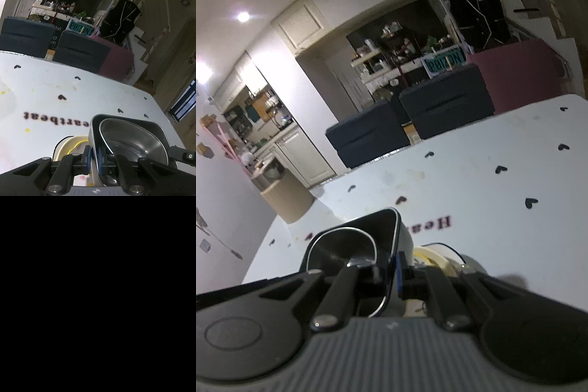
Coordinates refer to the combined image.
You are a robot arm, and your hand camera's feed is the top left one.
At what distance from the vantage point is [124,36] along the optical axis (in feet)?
6.22

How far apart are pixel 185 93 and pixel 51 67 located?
2671 millimetres

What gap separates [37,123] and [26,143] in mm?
64

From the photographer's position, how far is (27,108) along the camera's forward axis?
324mm

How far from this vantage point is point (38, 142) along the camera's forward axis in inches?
10.57

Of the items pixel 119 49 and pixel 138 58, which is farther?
pixel 138 58

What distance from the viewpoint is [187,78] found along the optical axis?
2.23m

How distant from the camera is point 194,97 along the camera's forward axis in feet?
7.15

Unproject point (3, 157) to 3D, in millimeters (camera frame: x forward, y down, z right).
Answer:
(202, 106, -181)

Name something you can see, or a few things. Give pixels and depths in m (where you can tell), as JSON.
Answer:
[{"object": "cream bowl", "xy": [72, 144], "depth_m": 0.240}, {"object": "white cloth", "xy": [22, 92], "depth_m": 0.357}, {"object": "dark square dish", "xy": [157, 127]}, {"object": "steel bowl", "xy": [133, 140], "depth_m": 0.193}]

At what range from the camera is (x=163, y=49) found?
8.159 ft

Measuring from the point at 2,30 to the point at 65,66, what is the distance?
566 mm

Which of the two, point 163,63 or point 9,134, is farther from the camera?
point 163,63

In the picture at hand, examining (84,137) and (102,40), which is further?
(102,40)

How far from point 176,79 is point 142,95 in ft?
7.18

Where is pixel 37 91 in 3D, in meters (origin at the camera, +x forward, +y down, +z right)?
(0.390, -0.024, -0.182)

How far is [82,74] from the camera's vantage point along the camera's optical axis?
1.999 feet

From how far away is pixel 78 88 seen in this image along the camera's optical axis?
0.51m
